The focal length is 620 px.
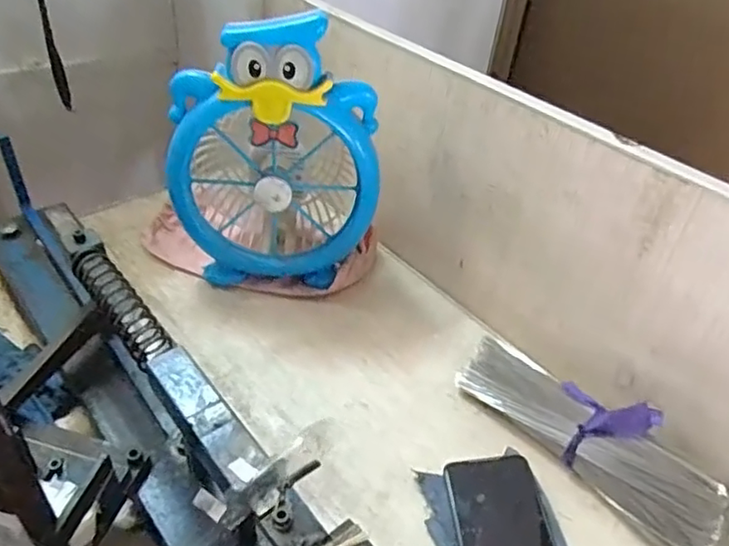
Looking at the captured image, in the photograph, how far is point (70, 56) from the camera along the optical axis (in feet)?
3.285

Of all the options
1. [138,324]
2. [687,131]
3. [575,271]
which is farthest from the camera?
[687,131]

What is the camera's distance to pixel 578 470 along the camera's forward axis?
56.4cm

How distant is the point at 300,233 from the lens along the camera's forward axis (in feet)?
2.557

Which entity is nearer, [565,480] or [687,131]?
[565,480]

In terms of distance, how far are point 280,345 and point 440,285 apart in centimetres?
21.1

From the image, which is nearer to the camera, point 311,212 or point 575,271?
point 575,271

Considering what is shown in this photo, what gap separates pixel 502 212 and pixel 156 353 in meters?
0.379

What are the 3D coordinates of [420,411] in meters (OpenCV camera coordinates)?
(0.057, 0.141, 0.630)

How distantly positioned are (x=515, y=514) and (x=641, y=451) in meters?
0.125

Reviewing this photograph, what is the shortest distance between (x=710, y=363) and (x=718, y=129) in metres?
0.854

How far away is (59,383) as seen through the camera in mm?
587

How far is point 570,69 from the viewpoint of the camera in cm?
151.8

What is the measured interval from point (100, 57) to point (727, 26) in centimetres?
113.5

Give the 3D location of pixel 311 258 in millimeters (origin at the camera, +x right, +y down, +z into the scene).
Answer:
(-64, -18, 753)

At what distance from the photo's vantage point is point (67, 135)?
3.561 ft

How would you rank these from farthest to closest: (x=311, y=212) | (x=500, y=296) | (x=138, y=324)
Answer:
1. (x=311, y=212)
2. (x=500, y=296)
3. (x=138, y=324)

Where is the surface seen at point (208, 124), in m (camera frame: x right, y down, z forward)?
(-0.159, -0.151, 0.632)

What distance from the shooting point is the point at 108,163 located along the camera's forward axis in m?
1.201

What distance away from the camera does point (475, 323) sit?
0.722 m

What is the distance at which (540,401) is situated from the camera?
0.604 m

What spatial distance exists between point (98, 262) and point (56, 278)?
17.2cm

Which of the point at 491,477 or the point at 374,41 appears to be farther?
the point at 374,41
